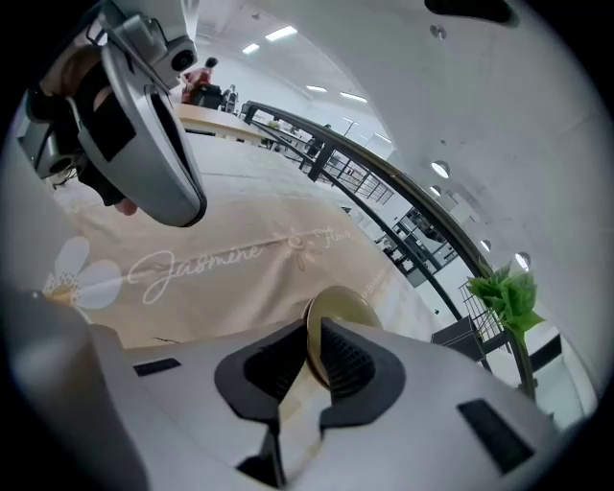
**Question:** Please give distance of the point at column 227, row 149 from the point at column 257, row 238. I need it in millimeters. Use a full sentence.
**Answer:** The distance of the point at column 227, row 149 from the point at column 257, row 238 is about 449 millimetres.

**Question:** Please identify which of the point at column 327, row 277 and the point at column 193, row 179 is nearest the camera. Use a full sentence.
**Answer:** In this photo, of the point at column 327, row 277 and the point at column 193, row 179, the one closer to the camera is the point at column 193, row 179.

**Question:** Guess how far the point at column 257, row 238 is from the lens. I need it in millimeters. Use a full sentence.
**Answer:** From the lens, the point at column 257, row 238 is about 227 millimetres away.

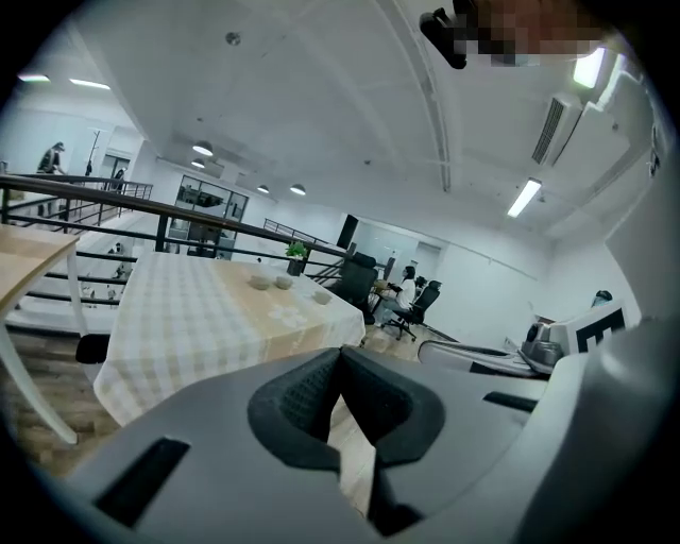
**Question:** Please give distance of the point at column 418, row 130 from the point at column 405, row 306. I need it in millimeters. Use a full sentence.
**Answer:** The distance of the point at column 418, row 130 from the point at column 405, row 306 is about 3122 millimetres.

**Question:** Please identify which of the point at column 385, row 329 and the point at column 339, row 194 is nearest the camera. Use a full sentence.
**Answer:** In this photo, of the point at column 385, row 329 and the point at column 339, row 194, the one closer to the camera is the point at column 385, row 329.

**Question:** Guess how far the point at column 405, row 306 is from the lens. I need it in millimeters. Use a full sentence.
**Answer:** From the lens, the point at column 405, row 306 is about 2667 millimetres away.

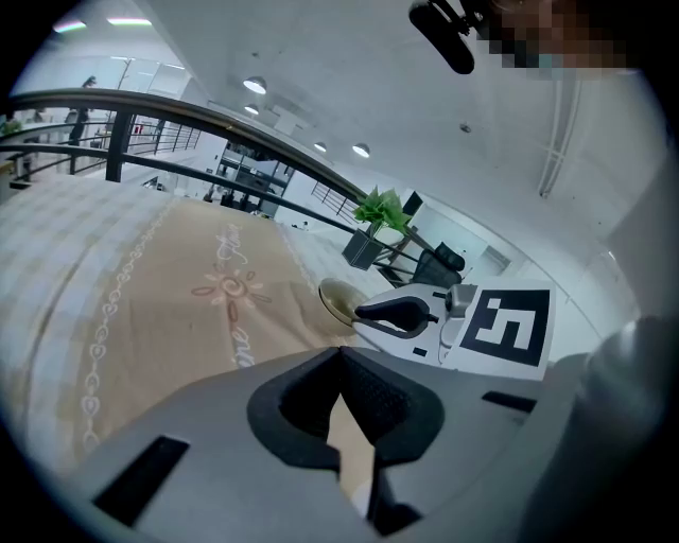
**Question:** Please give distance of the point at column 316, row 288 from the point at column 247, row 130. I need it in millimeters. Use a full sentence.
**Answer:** The distance of the point at column 316, row 288 from the point at column 247, row 130 is about 607 millimetres.

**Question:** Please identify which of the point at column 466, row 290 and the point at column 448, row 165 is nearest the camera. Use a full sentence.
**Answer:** In this photo, of the point at column 466, row 290 and the point at column 448, row 165, the one closer to the camera is the point at column 466, row 290.

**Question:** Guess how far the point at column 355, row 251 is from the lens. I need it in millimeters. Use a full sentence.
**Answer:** From the lens, the point at column 355, row 251 is about 557 millimetres away.

